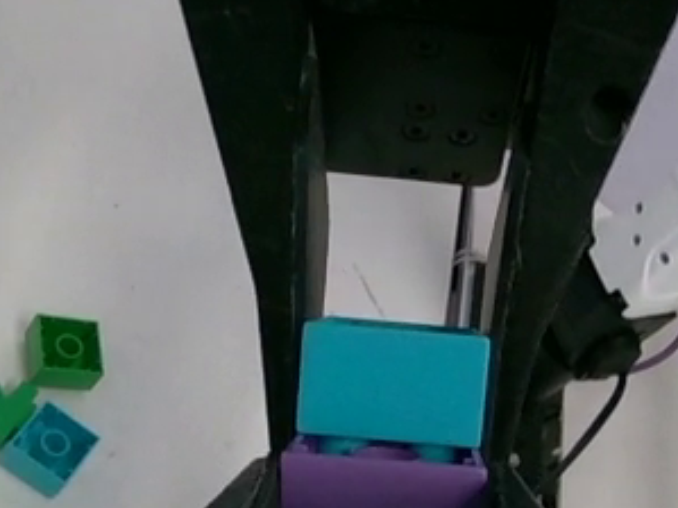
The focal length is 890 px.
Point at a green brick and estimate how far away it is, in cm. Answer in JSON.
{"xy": [62, 345], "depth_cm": 44.9}
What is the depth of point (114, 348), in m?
0.486
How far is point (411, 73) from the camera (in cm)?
17.2
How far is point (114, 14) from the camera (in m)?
0.610
